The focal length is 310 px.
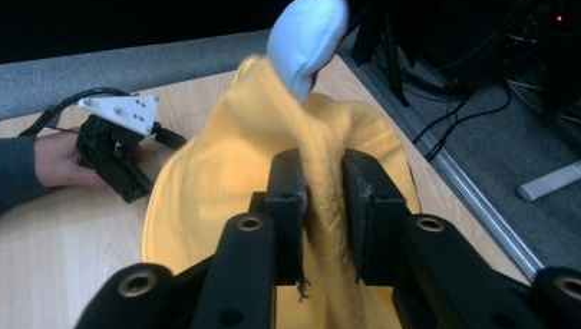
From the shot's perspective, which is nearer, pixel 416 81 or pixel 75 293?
pixel 75 293

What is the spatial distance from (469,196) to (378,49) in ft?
2.621

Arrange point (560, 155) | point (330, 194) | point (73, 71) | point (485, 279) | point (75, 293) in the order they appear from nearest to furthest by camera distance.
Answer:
point (485, 279) < point (330, 194) < point (75, 293) < point (73, 71) < point (560, 155)

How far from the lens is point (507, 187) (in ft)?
4.137

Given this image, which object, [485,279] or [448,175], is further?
[448,175]

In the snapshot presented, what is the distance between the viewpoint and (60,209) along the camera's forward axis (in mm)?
392

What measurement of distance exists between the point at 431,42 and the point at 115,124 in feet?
4.669

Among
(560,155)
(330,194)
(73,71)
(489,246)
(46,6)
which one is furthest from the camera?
(560,155)

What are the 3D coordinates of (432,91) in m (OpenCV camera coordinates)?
(0.705, -0.363, 1.537)

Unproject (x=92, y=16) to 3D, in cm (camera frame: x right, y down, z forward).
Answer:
(-70.5, -52.7, 109.8)

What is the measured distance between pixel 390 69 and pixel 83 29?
1247mm

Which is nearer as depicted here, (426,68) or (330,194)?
(330,194)

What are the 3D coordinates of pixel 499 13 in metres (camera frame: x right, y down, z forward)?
(0.744, -0.535, 1.093)

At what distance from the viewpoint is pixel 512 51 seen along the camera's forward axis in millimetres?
1471

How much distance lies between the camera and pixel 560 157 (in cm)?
139.4

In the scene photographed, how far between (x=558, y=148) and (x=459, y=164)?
1.794ft

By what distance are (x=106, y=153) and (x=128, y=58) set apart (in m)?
1.153

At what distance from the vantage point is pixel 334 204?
0.088m

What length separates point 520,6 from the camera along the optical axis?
1043 mm

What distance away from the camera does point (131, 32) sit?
120.5 centimetres

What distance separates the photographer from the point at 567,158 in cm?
139.2

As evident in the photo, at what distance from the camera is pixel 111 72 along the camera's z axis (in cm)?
125.1

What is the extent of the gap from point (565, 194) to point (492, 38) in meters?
0.715
